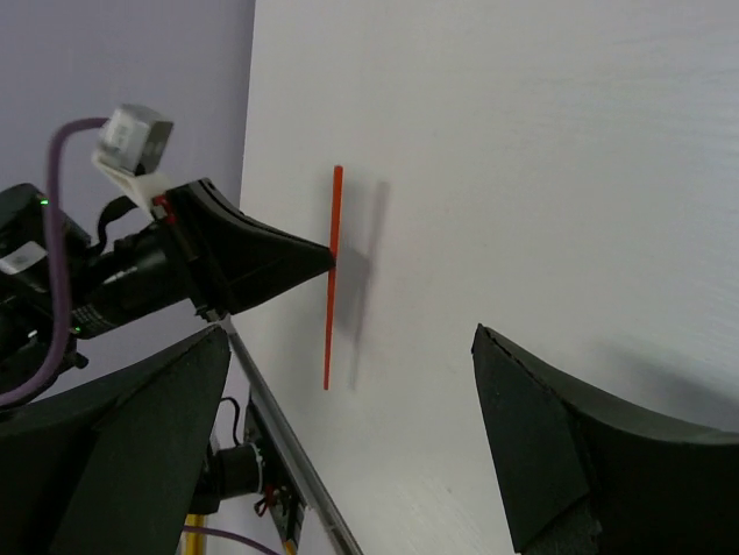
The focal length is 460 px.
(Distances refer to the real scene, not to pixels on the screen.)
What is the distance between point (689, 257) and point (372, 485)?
298 mm

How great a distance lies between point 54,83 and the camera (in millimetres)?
620

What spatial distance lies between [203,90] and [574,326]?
681 millimetres

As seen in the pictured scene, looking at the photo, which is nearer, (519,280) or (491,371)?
(491,371)

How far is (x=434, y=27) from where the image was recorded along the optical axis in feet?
1.00

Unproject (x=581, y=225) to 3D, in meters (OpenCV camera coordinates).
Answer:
(0.099, -0.024, 0.211)

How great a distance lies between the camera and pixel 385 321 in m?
0.36

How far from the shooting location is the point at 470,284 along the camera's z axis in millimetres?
275

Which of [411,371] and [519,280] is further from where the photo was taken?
[411,371]

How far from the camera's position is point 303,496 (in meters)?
0.50

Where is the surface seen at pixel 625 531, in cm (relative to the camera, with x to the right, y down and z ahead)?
(3.7, 3.7, 6.5)

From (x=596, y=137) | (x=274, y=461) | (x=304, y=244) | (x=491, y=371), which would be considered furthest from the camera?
(x=274, y=461)

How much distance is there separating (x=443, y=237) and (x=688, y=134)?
0.15 m

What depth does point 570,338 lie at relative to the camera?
0.708ft

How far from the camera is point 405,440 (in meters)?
0.33

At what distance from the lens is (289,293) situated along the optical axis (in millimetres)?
548

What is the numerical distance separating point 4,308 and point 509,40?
0.36 metres

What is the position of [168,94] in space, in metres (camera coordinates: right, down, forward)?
(-0.303, -0.275, 0.686)

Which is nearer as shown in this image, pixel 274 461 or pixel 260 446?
pixel 274 461

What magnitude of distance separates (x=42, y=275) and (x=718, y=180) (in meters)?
0.37

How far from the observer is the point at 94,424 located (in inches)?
2.98

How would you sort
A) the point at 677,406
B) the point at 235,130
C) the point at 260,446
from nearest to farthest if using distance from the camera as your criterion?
the point at 677,406 < the point at 260,446 < the point at 235,130

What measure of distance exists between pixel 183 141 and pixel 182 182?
64 millimetres
